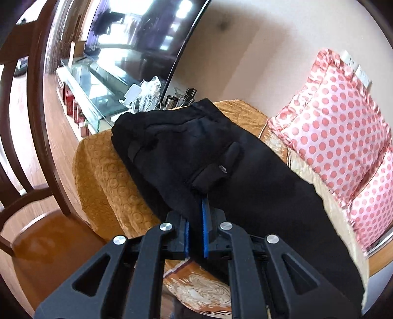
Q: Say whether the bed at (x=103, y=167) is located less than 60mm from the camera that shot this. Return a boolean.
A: false
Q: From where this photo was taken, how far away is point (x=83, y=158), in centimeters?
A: around 14.9cm
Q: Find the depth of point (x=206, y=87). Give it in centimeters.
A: around 66.9cm
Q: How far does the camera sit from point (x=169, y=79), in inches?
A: around 22.5in
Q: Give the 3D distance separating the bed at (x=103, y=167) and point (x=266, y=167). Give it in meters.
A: around 0.200m
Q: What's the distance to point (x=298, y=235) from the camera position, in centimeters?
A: around 14.5cm
